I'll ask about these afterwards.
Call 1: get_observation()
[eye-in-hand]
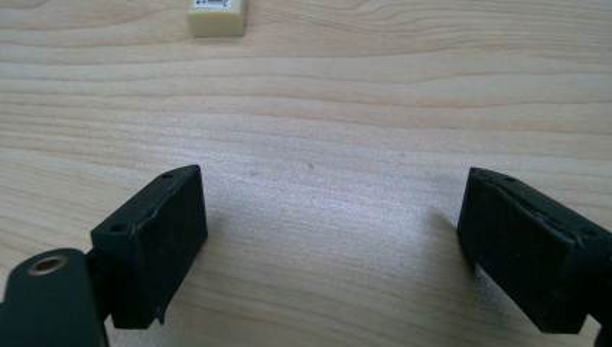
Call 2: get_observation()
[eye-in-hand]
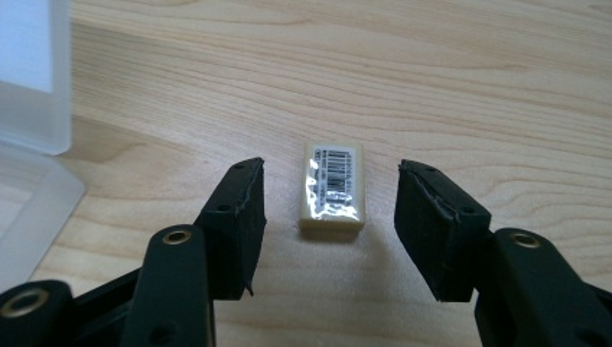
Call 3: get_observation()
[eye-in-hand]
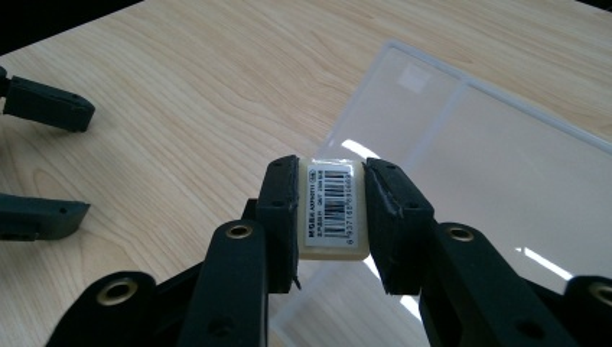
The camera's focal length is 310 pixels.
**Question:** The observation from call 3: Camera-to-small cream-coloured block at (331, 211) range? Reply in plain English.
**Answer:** Approximately 8.9 centimetres.

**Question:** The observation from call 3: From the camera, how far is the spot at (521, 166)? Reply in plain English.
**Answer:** About 19.5 centimetres from the camera.

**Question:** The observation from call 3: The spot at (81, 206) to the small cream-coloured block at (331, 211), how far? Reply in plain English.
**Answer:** They're about 13.3 centimetres apart.

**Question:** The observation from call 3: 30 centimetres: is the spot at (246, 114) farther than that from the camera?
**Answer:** No.

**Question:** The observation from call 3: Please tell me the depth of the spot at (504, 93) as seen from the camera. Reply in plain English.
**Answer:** Looks like 23.6 centimetres.

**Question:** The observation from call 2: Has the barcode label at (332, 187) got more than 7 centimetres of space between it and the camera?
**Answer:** Yes.

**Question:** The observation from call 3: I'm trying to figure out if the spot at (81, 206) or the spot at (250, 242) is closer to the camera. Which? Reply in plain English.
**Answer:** It looks like the spot at (250, 242) is nearer.

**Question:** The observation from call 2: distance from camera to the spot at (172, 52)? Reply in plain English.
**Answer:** I'd estimate 15.6 centimetres.

